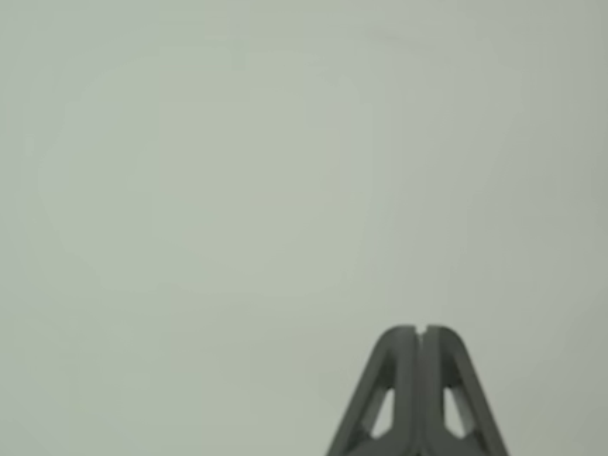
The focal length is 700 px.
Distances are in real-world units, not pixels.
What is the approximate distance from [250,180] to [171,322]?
178mm

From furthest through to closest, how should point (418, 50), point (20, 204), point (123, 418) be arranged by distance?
point (123, 418), point (20, 204), point (418, 50)

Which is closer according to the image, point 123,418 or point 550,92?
point 550,92

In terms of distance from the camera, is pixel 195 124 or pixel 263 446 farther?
pixel 263 446

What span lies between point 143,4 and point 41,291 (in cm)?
29.8

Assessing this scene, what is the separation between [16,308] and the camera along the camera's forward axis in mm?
739

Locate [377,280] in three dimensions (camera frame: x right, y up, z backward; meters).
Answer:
(0.073, -0.052, -0.694)

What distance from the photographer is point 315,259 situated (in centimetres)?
69.2

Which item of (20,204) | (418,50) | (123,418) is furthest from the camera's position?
(123,418)

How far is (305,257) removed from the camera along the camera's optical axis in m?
0.69

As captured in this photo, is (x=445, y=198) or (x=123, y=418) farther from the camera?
(x=123, y=418)

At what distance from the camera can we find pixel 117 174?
0.68 m

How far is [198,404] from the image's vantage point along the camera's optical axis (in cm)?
77.3

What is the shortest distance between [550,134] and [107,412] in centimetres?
55.1

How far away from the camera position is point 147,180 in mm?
675

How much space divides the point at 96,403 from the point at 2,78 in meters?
0.34

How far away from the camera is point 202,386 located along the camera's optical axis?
76.2 centimetres

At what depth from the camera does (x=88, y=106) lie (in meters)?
0.65

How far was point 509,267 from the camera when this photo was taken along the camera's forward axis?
67.6 cm

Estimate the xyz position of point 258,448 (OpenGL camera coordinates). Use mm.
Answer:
(-52, -251, -790)

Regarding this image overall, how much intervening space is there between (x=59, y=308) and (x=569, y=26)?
0.55 m

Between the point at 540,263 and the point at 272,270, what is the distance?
10.58 inches

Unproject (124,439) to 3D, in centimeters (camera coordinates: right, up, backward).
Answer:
(-19.9, -23.8, -79.8)
